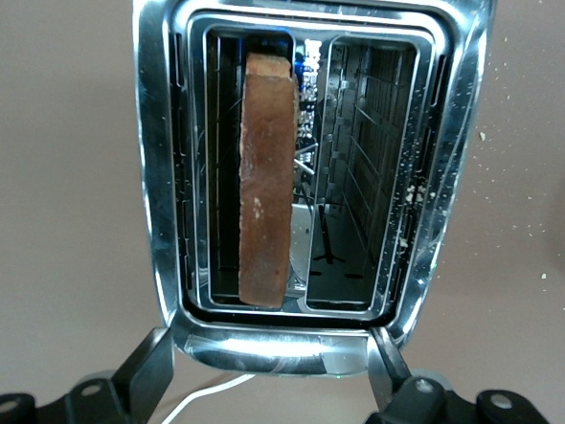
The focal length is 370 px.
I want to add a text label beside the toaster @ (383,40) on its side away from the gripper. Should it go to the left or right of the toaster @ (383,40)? right
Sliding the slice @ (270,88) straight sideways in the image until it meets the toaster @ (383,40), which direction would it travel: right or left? right
